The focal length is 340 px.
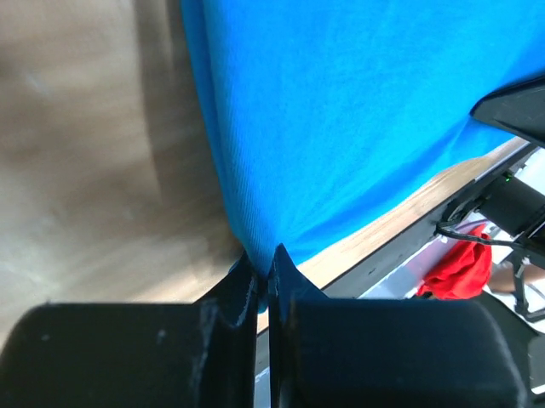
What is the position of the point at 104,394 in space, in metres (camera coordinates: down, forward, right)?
(0.016, 0.029, -0.015)

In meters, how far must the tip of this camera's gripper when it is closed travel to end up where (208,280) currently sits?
0.03

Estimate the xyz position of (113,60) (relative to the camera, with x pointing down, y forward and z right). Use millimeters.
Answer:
(-30, 67, -32)

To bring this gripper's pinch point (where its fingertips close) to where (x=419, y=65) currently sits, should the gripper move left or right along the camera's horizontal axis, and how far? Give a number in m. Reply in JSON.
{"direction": "right", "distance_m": 0.064}

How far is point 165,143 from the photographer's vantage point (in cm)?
8.9

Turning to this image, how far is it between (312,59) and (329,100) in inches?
0.81

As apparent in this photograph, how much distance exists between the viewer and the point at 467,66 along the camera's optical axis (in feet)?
0.54

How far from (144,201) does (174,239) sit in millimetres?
25

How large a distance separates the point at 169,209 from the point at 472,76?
0.551ft

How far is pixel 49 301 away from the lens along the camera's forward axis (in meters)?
0.10

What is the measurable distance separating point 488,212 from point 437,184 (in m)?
0.18

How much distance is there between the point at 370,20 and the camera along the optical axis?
104 mm

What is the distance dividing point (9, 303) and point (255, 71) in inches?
3.69

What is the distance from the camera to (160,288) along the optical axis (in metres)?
0.14

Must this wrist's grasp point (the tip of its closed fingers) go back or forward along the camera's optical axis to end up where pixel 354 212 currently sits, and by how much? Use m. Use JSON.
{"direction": "forward", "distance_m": 0.036}

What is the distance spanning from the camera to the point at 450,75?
6.28 inches

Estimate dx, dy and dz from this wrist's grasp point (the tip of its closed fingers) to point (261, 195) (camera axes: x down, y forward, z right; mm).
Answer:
(-22, -31, -1)

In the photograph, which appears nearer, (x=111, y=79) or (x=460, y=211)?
(x=111, y=79)

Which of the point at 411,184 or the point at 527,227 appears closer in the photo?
the point at 411,184

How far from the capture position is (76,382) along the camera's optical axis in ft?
0.10

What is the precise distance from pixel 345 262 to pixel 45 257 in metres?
0.23

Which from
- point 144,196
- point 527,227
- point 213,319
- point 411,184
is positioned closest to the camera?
point 213,319

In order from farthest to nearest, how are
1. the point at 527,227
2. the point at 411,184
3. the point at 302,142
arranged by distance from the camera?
the point at 527,227 > the point at 411,184 > the point at 302,142

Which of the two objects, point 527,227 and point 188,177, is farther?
point 527,227

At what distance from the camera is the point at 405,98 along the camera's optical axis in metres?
0.15

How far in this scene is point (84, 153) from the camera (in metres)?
0.08

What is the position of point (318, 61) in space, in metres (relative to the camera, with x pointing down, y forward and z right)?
(-0.044, 0.102, 0.014)
